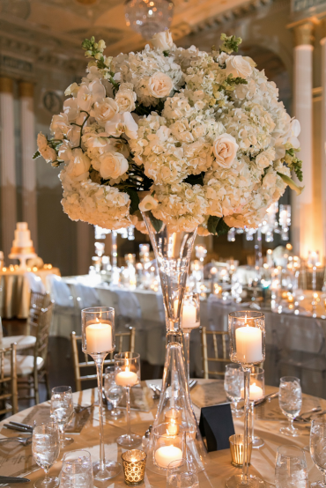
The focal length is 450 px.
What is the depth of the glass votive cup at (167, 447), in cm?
119.8
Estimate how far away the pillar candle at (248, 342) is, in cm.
116.6
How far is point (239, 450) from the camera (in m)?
1.33
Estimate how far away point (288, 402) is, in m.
1.57
